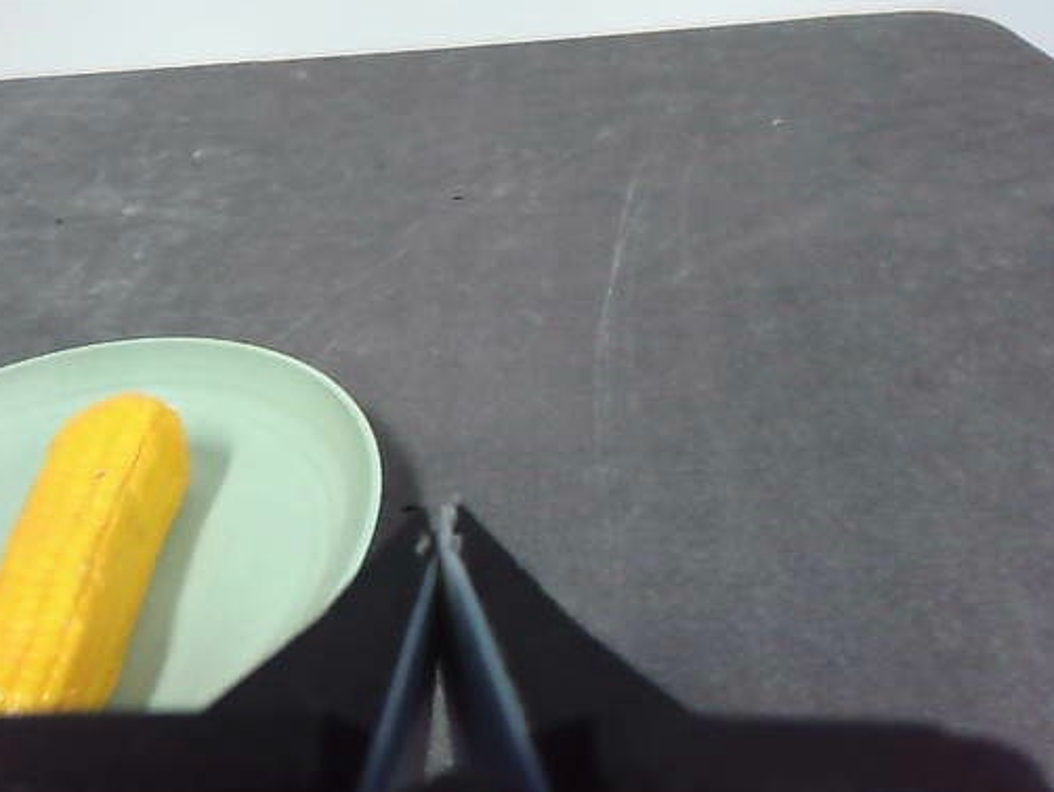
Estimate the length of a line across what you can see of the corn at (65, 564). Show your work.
Actual size ≈ 4.0 cm
Opposite edges: (6, 543), (144, 594)
Size in the image = √((144 − 6)² + (594 − 543)²) = 147 px
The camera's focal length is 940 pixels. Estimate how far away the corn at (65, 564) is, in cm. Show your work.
Distance = focal length × actual size ÷ size in the image = 940 × 4.0 ÷ 147 = 25.6 cm
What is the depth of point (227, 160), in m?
0.60
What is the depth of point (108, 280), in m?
0.47
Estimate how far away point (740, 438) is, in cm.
32.9
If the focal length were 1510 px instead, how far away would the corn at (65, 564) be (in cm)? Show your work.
Distance = focal length × actual size ÷ size in the image = 1510 × 4.0 ÷ 147 = 41.1 cm
